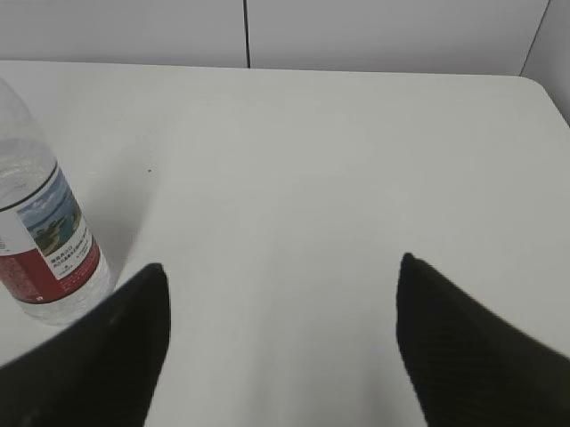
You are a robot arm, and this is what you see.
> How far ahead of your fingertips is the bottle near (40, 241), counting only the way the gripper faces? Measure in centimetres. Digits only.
13.4
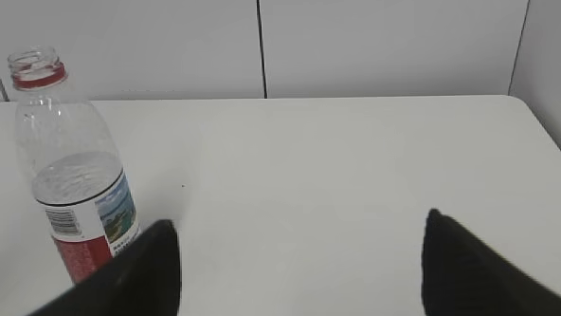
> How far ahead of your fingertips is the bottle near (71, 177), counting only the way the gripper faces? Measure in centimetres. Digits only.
19.4
